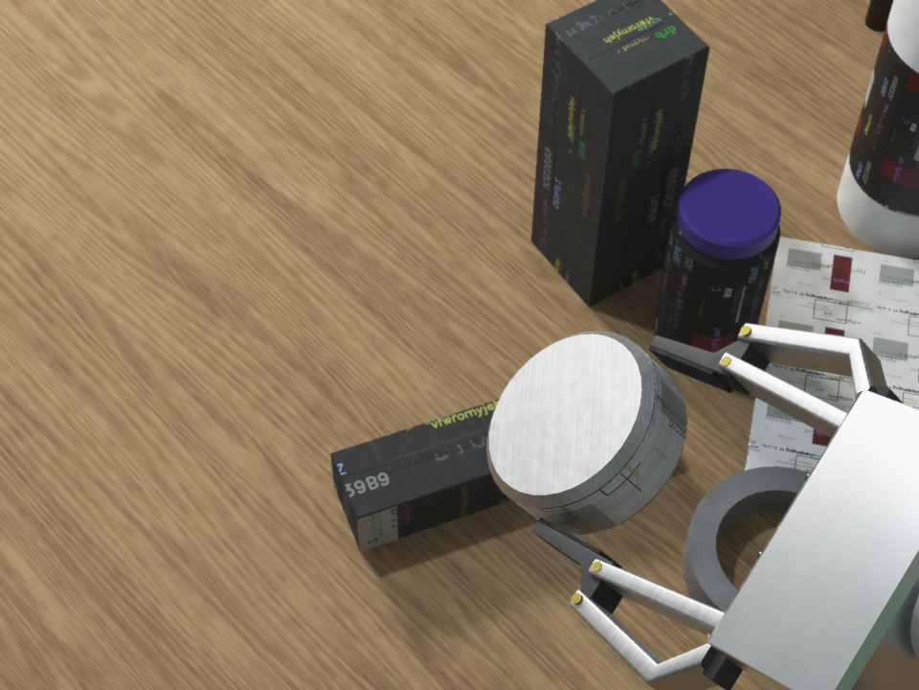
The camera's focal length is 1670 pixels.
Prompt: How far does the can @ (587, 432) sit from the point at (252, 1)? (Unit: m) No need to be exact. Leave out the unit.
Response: 0.63

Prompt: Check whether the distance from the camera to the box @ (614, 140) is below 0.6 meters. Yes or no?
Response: no

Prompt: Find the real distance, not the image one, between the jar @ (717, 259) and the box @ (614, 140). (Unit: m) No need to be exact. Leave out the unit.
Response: 0.09

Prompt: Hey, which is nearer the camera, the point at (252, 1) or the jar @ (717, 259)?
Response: jar @ (717, 259)

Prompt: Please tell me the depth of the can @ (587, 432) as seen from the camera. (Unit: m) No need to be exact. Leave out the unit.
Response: 0.70

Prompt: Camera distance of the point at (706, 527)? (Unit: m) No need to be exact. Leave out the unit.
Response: 0.94

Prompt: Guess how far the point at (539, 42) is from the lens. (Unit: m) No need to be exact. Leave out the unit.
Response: 1.19

